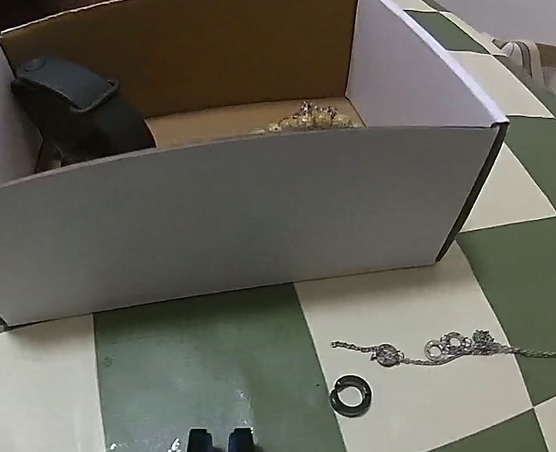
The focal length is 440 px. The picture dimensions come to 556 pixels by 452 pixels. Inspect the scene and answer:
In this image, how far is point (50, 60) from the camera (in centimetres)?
16.9

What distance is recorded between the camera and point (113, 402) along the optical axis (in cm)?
12.7

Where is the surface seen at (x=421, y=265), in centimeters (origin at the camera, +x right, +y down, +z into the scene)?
(5.8, 1.3, 16.8)

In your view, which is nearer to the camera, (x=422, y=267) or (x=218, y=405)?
(x=218, y=405)

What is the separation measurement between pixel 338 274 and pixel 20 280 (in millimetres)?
114

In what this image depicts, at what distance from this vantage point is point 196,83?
8.47 inches

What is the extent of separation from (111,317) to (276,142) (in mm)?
90

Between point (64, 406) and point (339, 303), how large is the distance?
105 millimetres

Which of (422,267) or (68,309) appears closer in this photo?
(68,309)

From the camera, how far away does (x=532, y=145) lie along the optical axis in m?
0.233

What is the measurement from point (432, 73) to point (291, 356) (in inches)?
4.51

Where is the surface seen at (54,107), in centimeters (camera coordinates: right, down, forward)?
(-9.3, -5.6, 16.6)

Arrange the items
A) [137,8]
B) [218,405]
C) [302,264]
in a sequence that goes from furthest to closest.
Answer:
[137,8] > [302,264] > [218,405]

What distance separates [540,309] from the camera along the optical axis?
0.160 meters

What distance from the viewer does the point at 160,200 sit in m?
0.114

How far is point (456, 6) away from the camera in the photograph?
3.475ft

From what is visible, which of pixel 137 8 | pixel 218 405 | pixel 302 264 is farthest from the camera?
pixel 137 8

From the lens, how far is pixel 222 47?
0.666 feet

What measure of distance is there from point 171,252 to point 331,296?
6.1 centimetres

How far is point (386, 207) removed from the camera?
0.136 m

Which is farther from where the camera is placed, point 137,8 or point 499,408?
point 137,8

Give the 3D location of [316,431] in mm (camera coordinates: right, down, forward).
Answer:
(14, 64, 126)

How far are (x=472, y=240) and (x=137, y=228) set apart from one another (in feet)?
0.458
